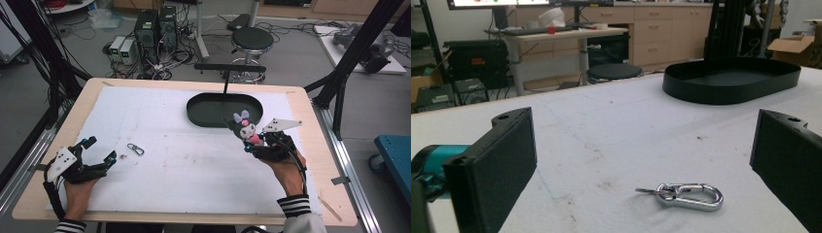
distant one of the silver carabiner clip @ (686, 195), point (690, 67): point (690, 67)
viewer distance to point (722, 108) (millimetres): 363
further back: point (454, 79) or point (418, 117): point (454, 79)
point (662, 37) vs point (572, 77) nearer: point (572, 77)
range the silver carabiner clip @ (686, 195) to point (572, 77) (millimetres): 2433
